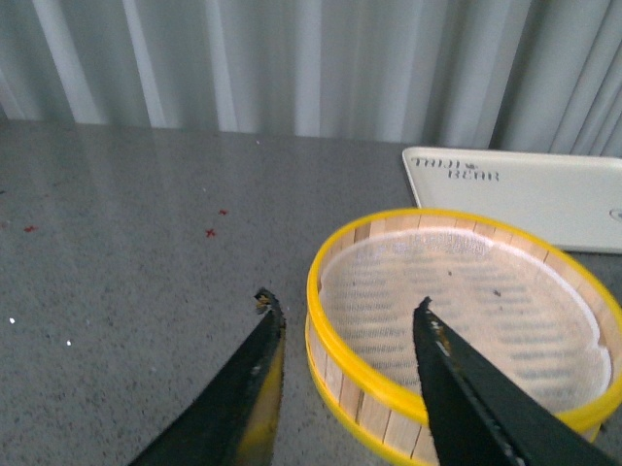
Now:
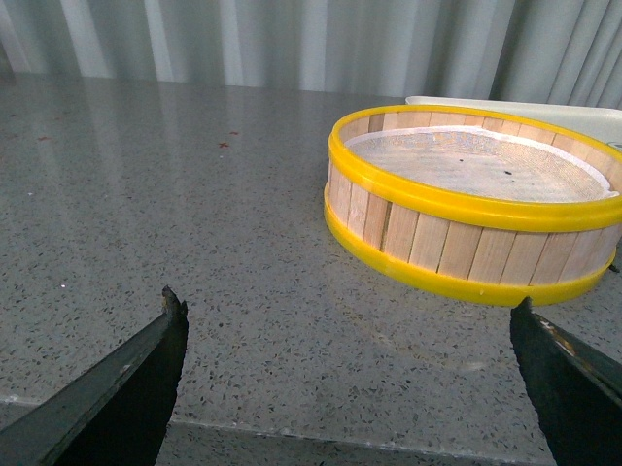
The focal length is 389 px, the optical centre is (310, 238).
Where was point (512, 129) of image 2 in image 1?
[504, 237]
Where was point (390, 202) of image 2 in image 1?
[362, 390]
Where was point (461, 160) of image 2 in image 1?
[449, 273]
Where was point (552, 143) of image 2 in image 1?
[544, 260]
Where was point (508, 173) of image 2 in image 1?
[497, 294]
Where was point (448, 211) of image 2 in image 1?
[419, 419]
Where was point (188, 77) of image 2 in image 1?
[181, 121]
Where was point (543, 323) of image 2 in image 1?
on the gripper
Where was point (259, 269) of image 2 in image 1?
hidden
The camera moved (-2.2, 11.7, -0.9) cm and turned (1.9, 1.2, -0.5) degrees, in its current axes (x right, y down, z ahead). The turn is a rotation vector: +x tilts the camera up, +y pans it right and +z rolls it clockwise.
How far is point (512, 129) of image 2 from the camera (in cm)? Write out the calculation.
Same point in image 1: (504, 237)
Lens distortion: small
With the camera's turn undone = (504, 237) rotated by (-1.9, -1.2, 0.5) degrees = (494, 251)
Shift in y = 251 - 129 = 122 px
Pixels from centre = 251 - 238 = 13 px
Depth = (focal length * move down - pixels from centre * move ahead) / shift = (389 * 11.7 - 13 * (-0.9)) / 122 = (4551.3 - (-11.7)) / 122 = 4563 / 122 = 37.4 cm
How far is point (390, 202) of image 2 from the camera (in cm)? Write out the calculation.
Same point in image 1: (362, 390)
Lens distortion: small
With the camera's turn undone = (362, 390) rotated by (-1.9, -1.2, 0.5) degrees = (353, 405)
Shift in y = 405 - 202 = 203 px
Pixels from centre = 405 - 238 = 167 px
Depth = (focal length * move down - pixels from centre * move ahead) / shift = (389 * 11.7 - 167 * (-0.9)) / 203 = (4551.3 - (-150.3)) / 203 = 4701.6 / 203 = 23.2 cm
